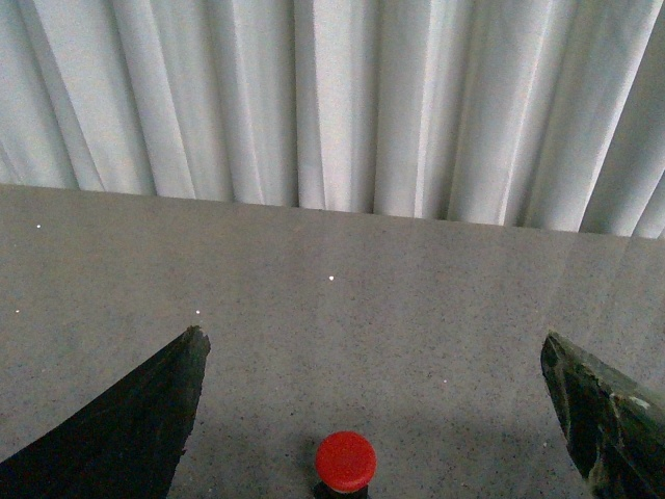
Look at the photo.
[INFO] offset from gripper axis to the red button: Left: 0 cm, then down: 16 cm.
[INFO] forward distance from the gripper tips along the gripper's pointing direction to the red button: 8 cm.
